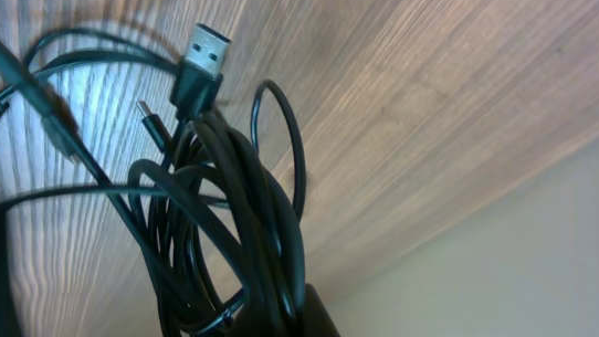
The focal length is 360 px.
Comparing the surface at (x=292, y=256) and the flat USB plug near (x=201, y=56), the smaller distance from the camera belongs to the surface at (x=292, y=256).
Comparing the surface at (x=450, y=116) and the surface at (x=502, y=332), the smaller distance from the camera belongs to the surface at (x=450, y=116).
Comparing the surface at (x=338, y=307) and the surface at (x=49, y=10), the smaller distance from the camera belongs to the surface at (x=49, y=10).
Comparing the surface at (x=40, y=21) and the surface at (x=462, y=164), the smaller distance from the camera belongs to the surface at (x=40, y=21).
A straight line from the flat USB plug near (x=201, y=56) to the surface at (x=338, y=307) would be 29.7 inches long.
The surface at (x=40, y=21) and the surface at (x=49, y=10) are 0.3 inches apart.
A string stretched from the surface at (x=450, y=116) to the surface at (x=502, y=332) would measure 15.4 inches.
